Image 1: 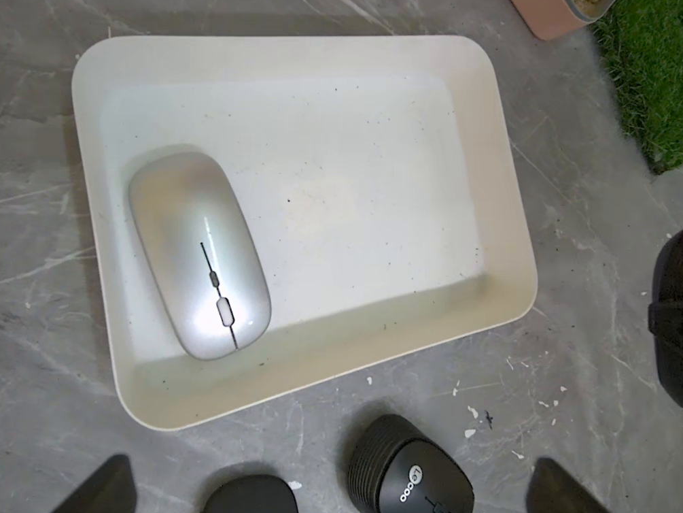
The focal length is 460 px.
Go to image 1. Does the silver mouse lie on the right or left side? left
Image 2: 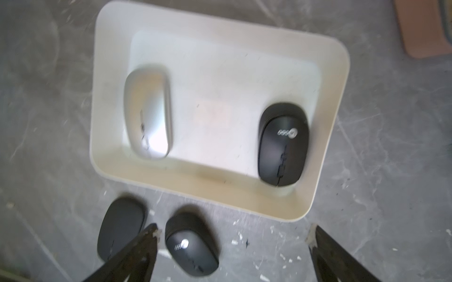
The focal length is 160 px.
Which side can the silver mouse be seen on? left
